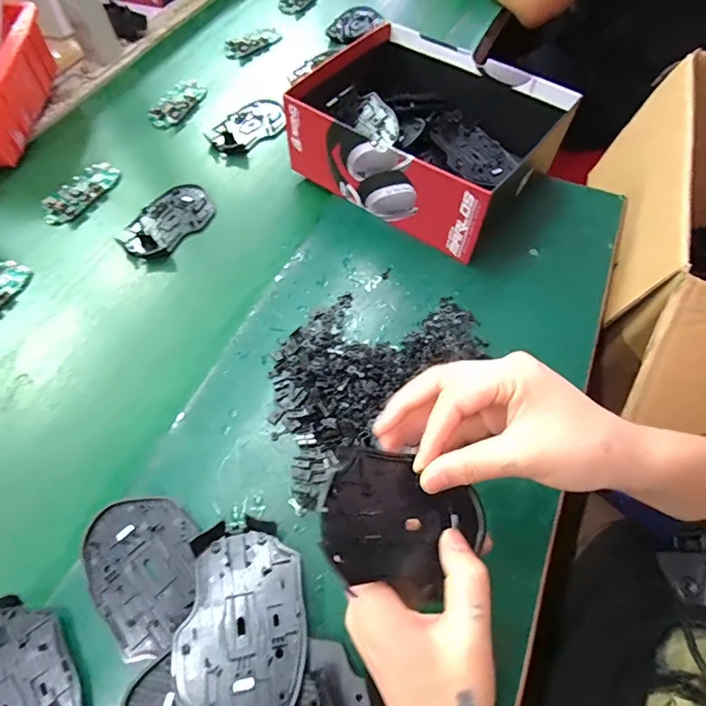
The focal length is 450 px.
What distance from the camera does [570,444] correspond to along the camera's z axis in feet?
0.782

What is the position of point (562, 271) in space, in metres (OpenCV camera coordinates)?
(0.209, -0.082, 0.453)

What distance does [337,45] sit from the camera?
0.690 m

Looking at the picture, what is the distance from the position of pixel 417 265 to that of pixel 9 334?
398 mm

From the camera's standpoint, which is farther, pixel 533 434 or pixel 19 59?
pixel 19 59

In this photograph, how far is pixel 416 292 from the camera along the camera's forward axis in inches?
17.31

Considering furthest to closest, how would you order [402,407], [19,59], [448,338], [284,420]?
[19,59]
[448,338]
[284,420]
[402,407]

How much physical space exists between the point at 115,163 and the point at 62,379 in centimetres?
30.5

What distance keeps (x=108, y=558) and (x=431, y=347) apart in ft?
0.956

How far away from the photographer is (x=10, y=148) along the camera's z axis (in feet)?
1.742

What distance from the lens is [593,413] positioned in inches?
9.74

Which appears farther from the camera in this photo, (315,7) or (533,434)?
(315,7)

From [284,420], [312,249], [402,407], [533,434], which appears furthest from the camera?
[312,249]

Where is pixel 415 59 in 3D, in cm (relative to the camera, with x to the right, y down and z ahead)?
(7.4, -34.2, 52.8)

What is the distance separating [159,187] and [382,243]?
0.889 feet

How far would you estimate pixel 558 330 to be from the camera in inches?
16.35

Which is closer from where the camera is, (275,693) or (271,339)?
(275,693)

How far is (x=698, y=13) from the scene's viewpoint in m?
0.929

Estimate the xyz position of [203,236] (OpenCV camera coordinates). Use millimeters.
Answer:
(-162, -127, 491)

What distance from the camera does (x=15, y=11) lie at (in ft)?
1.824

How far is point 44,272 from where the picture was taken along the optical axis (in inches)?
18.53

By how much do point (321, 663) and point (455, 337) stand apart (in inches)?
10.50

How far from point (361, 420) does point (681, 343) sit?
0.871 feet
